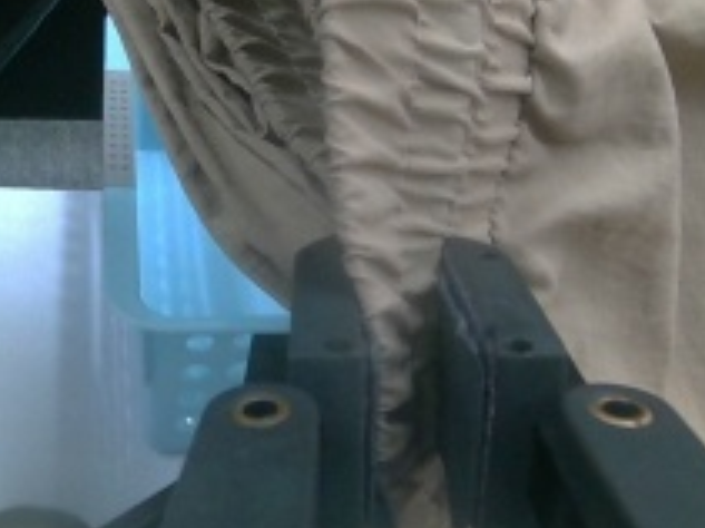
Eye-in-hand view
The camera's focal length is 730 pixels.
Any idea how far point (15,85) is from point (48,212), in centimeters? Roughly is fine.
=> 96 centimeters.
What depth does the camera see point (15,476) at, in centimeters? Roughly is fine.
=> 26 centimeters.
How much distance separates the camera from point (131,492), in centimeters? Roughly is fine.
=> 26 centimeters.
